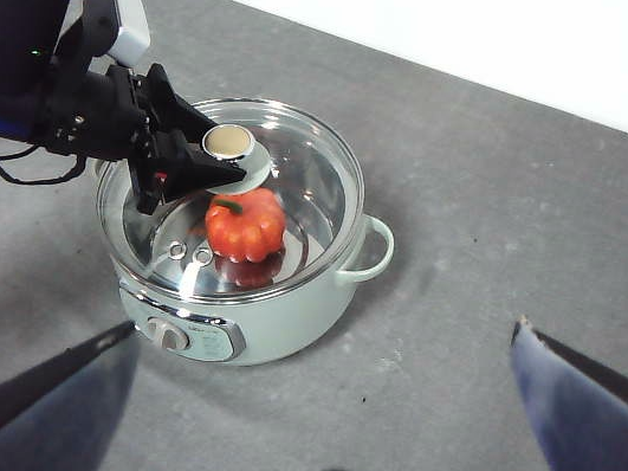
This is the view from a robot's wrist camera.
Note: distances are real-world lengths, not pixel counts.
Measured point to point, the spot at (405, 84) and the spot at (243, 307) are 52 centimetres apart.
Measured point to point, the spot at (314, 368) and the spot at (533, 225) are 33 centimetres apart.
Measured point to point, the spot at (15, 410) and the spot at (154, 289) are 36 centimetres apart.
